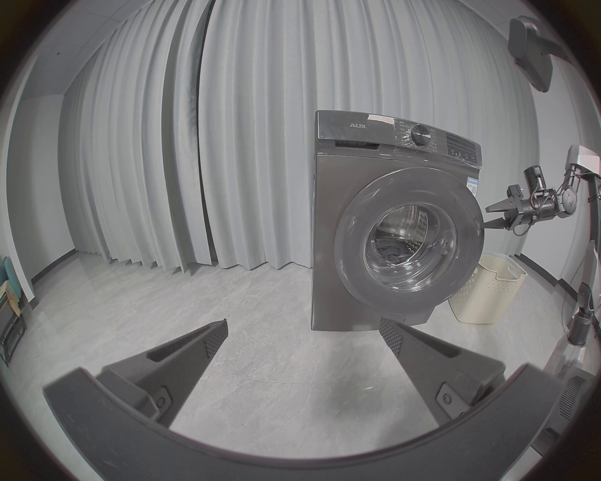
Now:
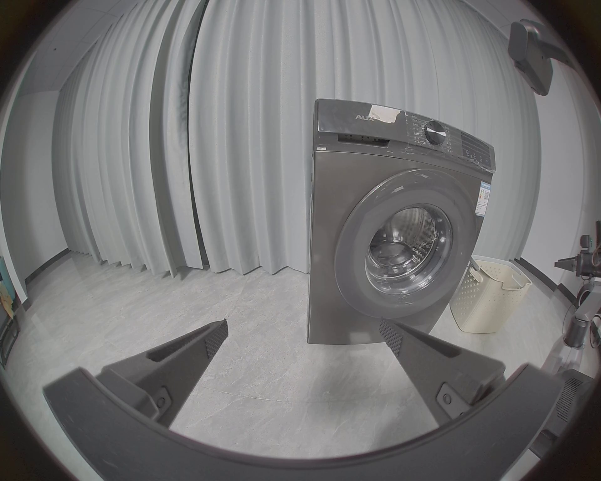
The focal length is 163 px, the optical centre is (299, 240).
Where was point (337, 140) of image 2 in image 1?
[334, 145]
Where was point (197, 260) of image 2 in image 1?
[207, 257]
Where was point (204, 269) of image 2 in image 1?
[213, 265]
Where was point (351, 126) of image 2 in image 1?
[346, 133]
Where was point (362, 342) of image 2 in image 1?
[363, 329]
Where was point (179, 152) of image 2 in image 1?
[190, 155]
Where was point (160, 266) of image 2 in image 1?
[170, 262]
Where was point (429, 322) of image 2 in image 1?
[427, 311]
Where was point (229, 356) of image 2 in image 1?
[238, 342]
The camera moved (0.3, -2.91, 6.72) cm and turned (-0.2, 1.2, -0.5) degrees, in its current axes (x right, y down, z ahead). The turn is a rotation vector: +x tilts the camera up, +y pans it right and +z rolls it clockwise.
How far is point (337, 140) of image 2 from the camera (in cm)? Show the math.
In image 1: (334, 145)
Lens distortion: too large to triangulate
Depth by eye ≈ 31.6 cm
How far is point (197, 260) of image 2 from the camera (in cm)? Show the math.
In image 1: (207, 257)
Lens distortion: too large to triangulate
Depth by eye ≈ 103.9 cm
